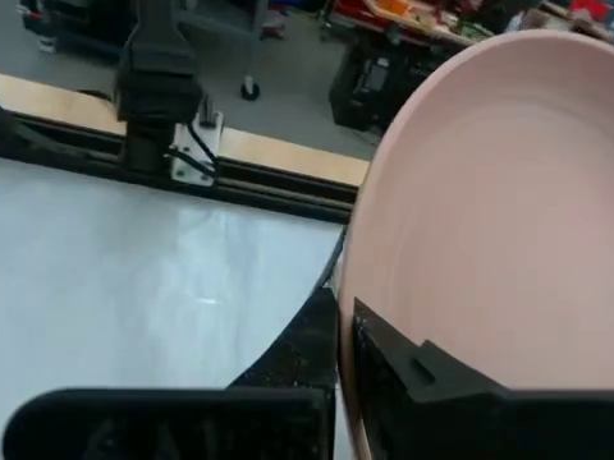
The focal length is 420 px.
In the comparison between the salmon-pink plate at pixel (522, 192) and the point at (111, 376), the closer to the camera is the salmon-pink plate at pixel (522, 192).
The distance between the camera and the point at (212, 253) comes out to 43.9 cm.
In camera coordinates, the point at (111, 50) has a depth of 219.2 cm.
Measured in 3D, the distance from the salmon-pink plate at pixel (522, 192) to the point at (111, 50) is 252.4 cm.
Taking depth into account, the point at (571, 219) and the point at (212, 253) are 34.4 cm apart.
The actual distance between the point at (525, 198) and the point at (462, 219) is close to 3.0 cm.
